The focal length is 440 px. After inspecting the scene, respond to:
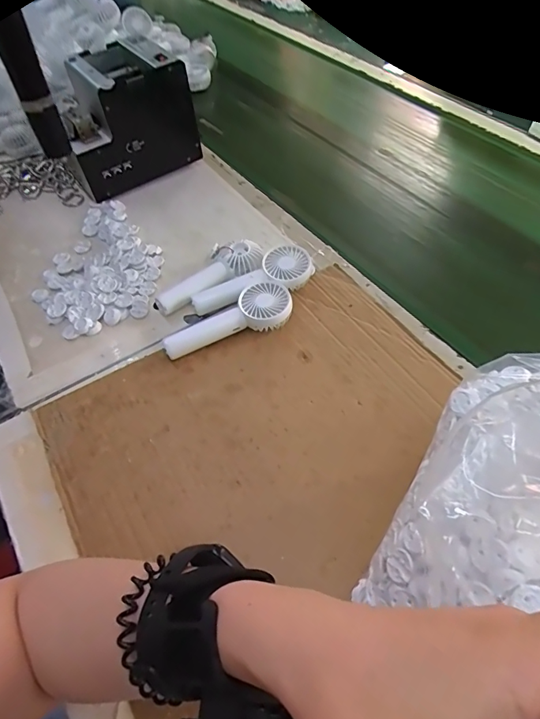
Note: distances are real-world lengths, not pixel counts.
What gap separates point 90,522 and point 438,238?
0.540 metres

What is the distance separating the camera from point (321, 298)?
51.3 centimetres

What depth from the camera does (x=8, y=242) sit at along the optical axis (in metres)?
0.587

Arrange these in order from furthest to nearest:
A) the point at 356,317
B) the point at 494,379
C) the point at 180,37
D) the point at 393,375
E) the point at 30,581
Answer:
the point at 180,37 → the point at 356,317 → the point at 393,375 → the point at 494,379 → the point at 30,581

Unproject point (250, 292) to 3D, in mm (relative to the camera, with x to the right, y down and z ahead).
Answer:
(-21, -73, 483)

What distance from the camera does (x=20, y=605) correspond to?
25.2cm

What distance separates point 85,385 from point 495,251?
0.522 metres

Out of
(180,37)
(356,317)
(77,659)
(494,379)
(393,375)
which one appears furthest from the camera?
(180,37)

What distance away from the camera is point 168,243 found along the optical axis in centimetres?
57.8

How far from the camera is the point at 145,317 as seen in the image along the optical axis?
50.5 centimetres

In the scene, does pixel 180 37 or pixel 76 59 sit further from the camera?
pixel 180 37

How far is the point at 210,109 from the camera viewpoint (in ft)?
2.857

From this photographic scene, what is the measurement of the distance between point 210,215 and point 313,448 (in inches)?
14.33

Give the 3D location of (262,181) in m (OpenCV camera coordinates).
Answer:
(-0.012, -0.272, 0.669)

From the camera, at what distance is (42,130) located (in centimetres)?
50.6

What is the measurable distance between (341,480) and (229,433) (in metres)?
0.111

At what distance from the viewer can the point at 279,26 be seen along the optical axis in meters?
1.073

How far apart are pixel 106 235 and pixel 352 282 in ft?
1.094

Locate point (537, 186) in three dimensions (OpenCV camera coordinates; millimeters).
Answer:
(432, -280, 708)

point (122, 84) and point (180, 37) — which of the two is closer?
point (122, 84)

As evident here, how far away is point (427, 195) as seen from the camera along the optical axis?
0.634 metres

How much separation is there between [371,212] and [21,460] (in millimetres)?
539

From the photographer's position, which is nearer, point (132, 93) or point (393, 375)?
point (393, 375)
